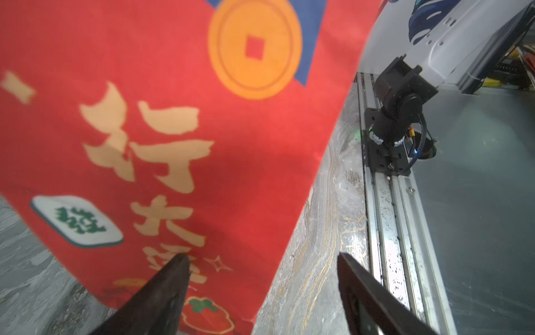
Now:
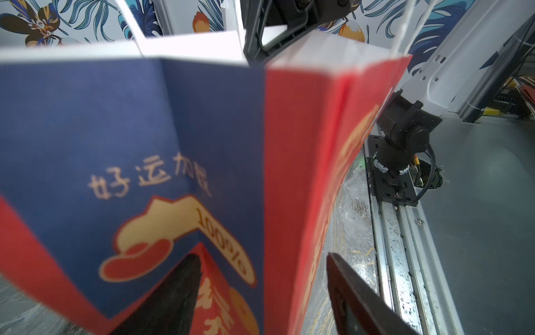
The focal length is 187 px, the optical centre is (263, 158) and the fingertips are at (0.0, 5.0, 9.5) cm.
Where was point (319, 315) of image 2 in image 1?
[310, 276]
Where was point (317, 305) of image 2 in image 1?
[309, 266]
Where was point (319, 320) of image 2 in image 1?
[310, 279]
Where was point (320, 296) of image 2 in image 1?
[313, 259]
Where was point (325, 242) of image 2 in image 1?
[318, 210]
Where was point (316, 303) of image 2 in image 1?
[308, 265]
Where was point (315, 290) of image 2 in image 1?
[307, 254]
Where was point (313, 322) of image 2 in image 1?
[305, 282]
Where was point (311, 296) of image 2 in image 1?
[303, 258]
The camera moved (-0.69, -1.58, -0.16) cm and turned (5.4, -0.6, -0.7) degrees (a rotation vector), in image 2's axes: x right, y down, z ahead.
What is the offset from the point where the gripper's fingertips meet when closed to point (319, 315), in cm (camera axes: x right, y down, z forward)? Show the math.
Same point in image 1: (310, 276)
Lens distortion: small, but non-square pixels can throw off triangulation
Depth ~ 24.9 cm
Right of the camera ~ 7.4 cm
Down from the camera ~ 19.6 cm
Offset = (right, down, depth) - fingertips = (7.4, 19.6, 24.9) - (0.0, 5.0, 9.5) = (7.4, 14.6, 15.4) cm
Would closing now pinch that exact spot? no
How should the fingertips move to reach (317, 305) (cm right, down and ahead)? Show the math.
Same point in image 1: (309, 266)
Lens distortion: small, but non-square pixels can throw off triangulation
Depth ~ 25.7 cm
Right of the camera ~ 7.4 cm
Down from the camera ~ 18.9 cm
Offset = (right, down, depth) - fingertips = (7.4, 18.9, 25.7) - (0.0, 5.0, 9.5) = (7.4, 13.9, 16.2) cm
Would closing now pinch that exact spot? no
